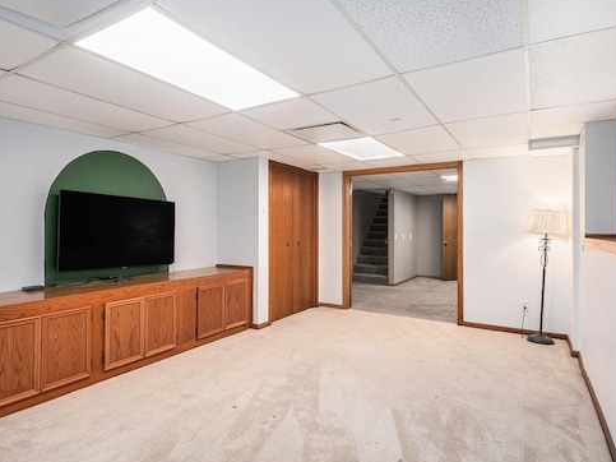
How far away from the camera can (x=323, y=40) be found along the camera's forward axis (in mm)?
1997

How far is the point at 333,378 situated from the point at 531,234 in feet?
11.3

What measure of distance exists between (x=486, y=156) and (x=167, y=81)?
432 centimetres

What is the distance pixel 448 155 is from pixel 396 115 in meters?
2.12

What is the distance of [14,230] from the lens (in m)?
3.38

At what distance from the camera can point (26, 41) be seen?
195cm

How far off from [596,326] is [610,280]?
0.69 m

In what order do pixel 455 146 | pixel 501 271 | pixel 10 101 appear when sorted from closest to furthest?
pixel 10 101 < pixel 455 146 < pixel 501 271

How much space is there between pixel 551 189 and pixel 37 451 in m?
5.86

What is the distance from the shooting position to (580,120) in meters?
3.61

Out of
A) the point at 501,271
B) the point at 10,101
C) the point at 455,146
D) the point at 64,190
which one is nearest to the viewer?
the point at 10,101

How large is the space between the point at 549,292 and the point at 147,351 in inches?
191

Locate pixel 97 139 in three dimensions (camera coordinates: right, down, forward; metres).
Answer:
(-2.23, -0.97, 4.04)

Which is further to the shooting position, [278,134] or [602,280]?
[278,134]

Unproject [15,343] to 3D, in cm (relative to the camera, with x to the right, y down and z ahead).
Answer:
(-217, 84, 283)

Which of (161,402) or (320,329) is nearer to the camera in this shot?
(161,402)

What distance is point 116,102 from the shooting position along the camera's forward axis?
9.55ft

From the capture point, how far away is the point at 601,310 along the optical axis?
3.08m

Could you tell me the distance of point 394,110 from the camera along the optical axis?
3174 mm

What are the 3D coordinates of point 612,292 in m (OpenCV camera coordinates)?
(1.96, 0.40, 2.71)

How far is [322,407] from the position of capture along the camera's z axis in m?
3.05

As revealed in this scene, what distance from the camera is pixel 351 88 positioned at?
269cm

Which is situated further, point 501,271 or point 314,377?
point 501,271
